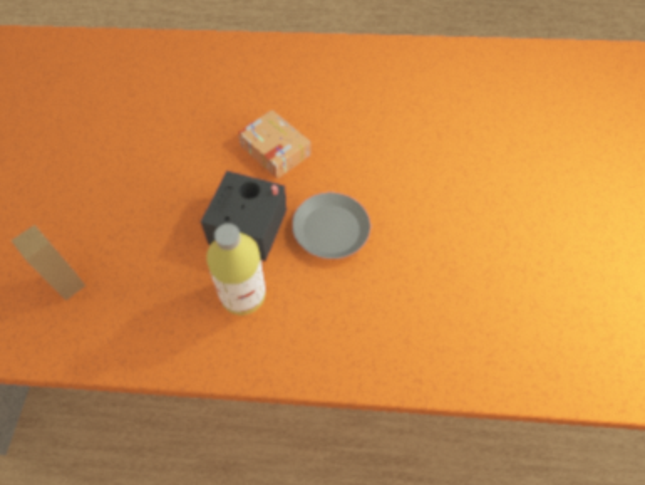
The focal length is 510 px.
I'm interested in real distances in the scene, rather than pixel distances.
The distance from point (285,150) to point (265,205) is 143mm.
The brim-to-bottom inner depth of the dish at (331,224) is 15mm.
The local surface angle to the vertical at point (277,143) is 90 deg.
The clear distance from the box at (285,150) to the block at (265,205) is 56mm.
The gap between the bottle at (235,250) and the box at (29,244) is 209mm.
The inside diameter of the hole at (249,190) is 34mm.
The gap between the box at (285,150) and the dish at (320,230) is 76mm.
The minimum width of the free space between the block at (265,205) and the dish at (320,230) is 19mm.
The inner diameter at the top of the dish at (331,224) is 122mm.
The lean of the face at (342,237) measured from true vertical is 90 deg.
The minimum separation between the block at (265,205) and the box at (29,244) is 195mm.
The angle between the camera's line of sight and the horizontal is 60 deg.
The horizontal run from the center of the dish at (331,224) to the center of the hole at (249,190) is 132mm.
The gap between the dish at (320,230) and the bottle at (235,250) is 81mm.
